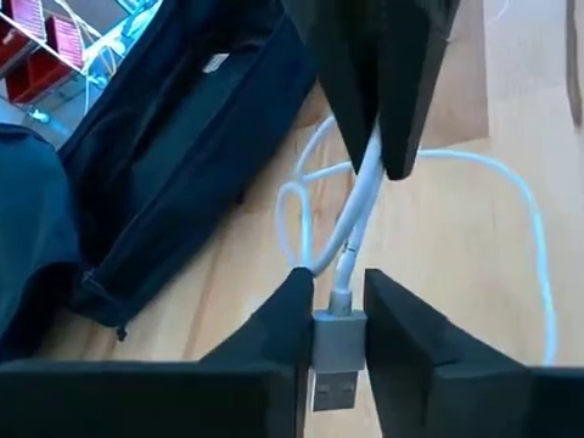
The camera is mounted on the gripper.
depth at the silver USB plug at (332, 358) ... 9.2 cm
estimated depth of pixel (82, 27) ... 319.8 cm
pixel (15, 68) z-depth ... 334.3 cm
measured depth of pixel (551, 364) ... 17.5 cm
